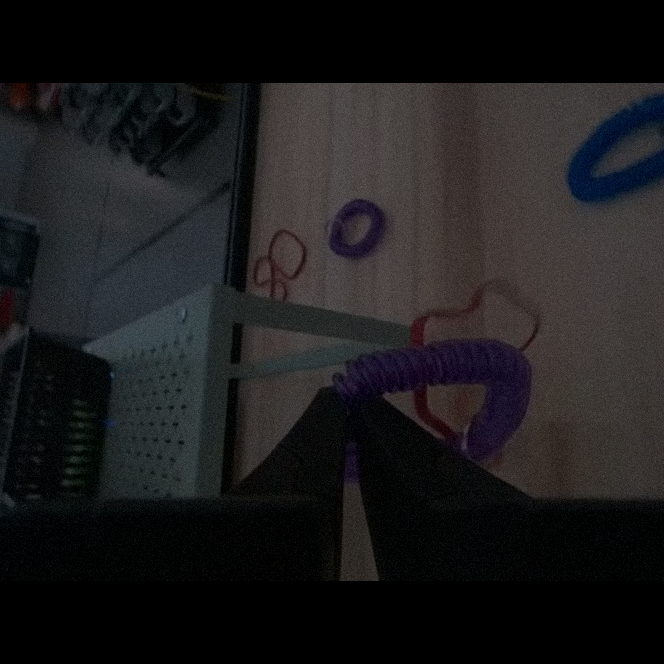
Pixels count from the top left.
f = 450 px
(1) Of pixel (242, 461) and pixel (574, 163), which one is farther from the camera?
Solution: pixel (242, 461)
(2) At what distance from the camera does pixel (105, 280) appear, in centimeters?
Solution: approx. 397.9 centimetres
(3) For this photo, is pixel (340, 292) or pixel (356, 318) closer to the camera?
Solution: pixel (356, 318)
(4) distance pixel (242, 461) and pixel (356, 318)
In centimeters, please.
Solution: approx. 23.5 centimetres
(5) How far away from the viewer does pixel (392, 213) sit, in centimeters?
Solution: approx. 33.8 centimetres
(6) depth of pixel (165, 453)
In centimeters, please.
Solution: approx. 20.4 centimetres
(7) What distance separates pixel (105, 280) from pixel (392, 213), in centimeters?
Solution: approx. 422.8 centimetres
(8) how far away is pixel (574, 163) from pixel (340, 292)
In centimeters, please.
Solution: approx. 18.3 centimetres
